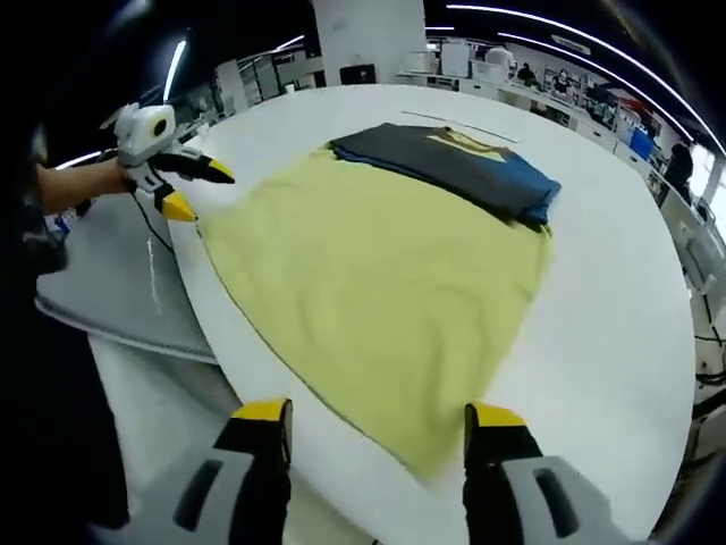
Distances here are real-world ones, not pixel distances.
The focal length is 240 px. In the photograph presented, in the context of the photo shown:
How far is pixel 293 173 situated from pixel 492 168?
27.7 cm

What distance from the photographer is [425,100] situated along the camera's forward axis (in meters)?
0.56

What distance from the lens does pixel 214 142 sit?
62.5 cm

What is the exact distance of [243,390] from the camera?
0.463 feet

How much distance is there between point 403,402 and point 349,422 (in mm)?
34

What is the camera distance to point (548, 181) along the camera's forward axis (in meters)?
0.25

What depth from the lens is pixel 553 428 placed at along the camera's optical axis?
10.3 centimetres

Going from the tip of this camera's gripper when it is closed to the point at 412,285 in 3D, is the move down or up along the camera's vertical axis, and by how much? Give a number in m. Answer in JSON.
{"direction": "up", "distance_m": 0.059}

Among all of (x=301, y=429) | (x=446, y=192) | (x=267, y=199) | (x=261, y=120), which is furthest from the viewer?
(x=261, y=120)

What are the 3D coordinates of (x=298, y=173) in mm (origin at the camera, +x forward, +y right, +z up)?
(296, -105, 166)

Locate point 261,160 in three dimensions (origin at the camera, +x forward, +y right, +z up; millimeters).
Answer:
(365, -211, 245)

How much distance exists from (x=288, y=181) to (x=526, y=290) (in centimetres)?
30.6

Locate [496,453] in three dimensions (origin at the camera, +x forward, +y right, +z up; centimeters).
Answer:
(6.0, 4.2, -5.6)

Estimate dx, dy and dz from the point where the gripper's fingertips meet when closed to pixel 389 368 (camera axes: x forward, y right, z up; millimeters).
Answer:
(13, -2, 8)

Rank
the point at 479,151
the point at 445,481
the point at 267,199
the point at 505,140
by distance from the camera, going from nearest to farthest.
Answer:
the point at 445,481 < the point at 267,199 < the point at 479,151 < the point at 505,140

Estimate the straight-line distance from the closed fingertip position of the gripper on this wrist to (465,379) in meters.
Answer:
0.04

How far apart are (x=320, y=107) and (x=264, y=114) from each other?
1.215 feet

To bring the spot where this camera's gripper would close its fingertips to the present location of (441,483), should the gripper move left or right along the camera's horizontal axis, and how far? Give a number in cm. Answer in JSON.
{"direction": "right", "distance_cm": 2.7}

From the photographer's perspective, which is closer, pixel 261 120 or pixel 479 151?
pixel 479 151

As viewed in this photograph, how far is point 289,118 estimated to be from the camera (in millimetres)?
574

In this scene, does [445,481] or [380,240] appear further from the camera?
[380,240]

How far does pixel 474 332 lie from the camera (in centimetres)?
14.6

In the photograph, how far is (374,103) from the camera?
557 mm

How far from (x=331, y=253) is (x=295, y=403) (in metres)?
0.12

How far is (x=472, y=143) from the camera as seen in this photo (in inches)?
12.61

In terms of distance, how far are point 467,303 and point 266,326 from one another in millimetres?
149

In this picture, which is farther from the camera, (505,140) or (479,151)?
(505,140)
